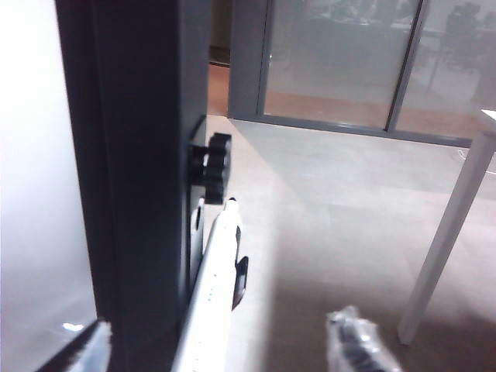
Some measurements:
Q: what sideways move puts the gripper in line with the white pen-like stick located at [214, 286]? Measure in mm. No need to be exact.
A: left 6
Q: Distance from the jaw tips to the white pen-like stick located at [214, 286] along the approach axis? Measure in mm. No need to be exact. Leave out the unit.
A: 31
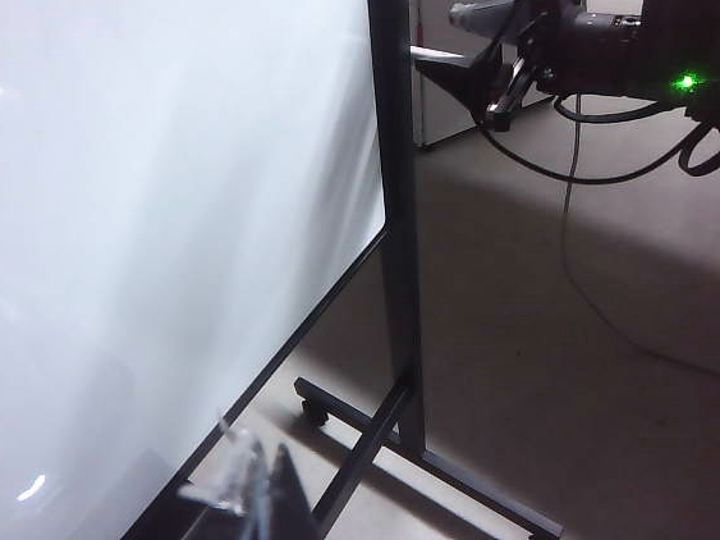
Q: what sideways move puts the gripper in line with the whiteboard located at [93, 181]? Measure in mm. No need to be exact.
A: left 111
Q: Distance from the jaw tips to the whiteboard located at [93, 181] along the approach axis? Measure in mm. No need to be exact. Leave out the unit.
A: 211
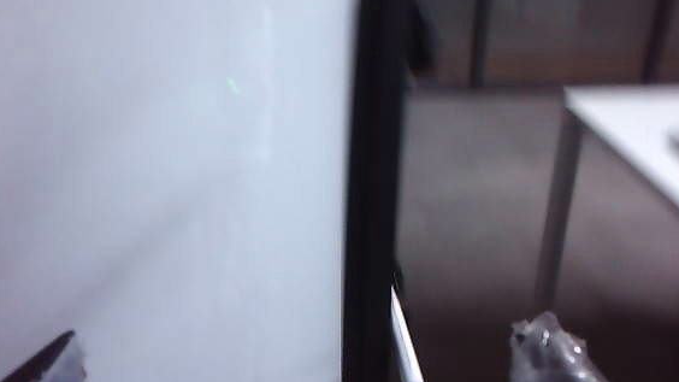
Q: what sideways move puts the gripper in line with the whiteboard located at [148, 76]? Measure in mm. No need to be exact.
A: left 125
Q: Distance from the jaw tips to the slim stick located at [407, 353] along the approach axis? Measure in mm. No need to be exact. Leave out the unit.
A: 226
